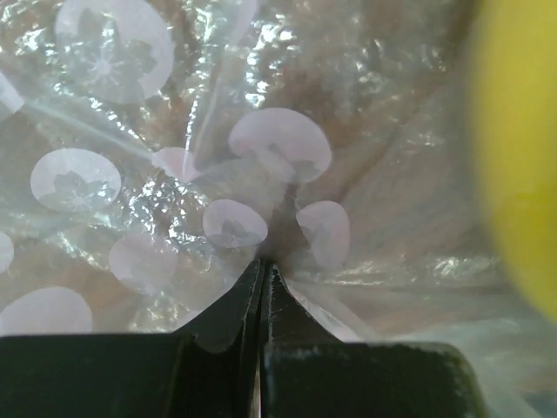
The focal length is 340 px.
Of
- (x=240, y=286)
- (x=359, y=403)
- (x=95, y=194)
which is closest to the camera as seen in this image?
(x=359, y=403)

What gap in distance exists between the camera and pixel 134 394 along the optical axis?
1.20 inches

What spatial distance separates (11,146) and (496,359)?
0.217 metres

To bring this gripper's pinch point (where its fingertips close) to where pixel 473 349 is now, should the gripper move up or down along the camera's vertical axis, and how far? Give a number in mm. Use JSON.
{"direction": "down", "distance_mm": 36}

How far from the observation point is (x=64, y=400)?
1.18 inches

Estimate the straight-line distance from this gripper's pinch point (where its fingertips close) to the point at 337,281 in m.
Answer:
0.032

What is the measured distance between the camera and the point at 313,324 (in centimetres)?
8.5

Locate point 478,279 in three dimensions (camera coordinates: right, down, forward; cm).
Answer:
(8.0, 2.8, 13.9)

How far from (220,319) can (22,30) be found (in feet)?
0.350

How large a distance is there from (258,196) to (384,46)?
0.065 metres

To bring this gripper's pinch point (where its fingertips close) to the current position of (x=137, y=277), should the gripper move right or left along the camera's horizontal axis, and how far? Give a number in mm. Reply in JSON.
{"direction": "left", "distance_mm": 55}

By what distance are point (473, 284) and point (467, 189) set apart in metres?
0.047

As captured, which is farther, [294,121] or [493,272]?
[493,272]

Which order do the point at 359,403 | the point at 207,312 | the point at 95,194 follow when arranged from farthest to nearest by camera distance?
the point at 95,194, the point at 207,312, the point at 359,403

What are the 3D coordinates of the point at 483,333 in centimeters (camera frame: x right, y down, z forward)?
(8.8, 5.4, 14.8)

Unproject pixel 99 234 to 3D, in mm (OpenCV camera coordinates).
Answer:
(-78, 10, 142)

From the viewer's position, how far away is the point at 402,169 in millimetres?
118

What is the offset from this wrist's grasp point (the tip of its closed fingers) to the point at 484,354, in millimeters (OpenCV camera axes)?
(97, 39, 0)

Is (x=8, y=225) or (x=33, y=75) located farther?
(x=8, y=225)

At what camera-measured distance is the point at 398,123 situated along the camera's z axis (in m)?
0.113

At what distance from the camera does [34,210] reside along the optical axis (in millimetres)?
137

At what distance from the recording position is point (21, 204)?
13.5 cm

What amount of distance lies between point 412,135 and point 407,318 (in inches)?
3.18

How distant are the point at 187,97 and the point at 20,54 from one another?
5.4cm

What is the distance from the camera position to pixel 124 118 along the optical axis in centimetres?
12.0

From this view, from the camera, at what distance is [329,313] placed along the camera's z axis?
0.488 feet

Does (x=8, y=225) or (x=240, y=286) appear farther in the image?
(x=8, y=225)
